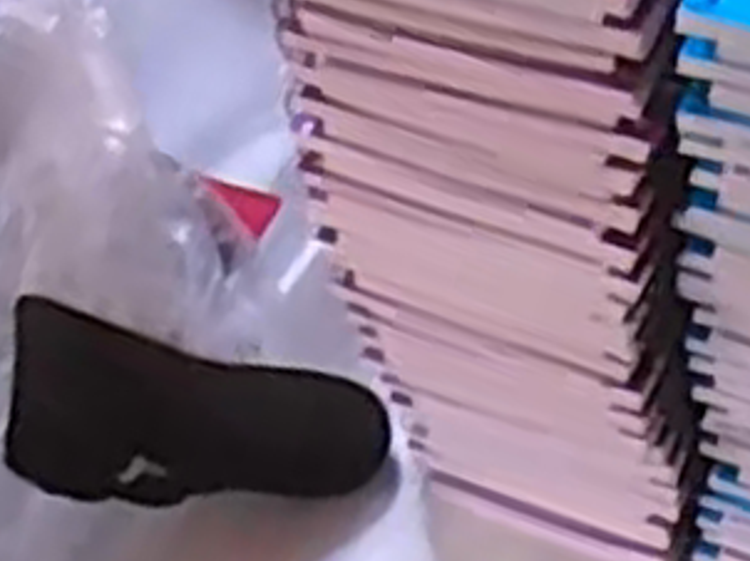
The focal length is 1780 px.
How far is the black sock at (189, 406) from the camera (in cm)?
54.1
